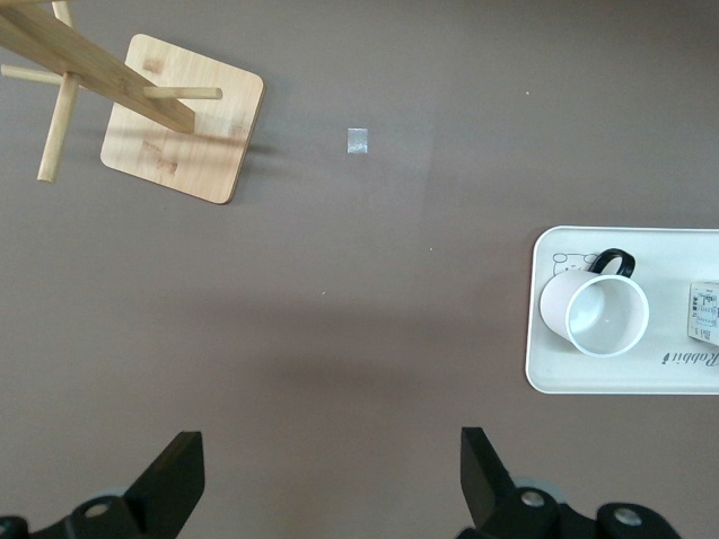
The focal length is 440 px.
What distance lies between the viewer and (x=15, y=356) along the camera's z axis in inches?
21.78

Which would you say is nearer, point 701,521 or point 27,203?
point 27,203

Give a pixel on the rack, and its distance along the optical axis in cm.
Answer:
(167,123), 47.9 cm

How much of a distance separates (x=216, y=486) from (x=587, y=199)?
0.61m

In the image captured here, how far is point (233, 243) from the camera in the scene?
1.785 ft

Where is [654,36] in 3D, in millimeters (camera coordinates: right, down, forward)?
(357, -282, 526)

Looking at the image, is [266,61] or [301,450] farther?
[301,450]

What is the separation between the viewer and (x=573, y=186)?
54.4 cm

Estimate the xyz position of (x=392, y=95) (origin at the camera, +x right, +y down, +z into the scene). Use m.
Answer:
(0.040, -0.210, 0.529)

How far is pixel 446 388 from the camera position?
1.865 ft

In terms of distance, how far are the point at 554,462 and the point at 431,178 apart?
1.360 ft

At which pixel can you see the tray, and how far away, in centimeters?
[629,377], 57.2 centimeters

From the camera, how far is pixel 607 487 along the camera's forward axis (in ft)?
1.93

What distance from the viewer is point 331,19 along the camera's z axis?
519 millimetres

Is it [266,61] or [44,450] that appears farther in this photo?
[44,450]

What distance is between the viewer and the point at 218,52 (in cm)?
52.1

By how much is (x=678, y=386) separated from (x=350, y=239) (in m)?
0.48

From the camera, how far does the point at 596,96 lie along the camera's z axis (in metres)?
0.53

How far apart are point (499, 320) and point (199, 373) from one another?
392 millimetres

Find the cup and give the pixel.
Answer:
(605, 316)
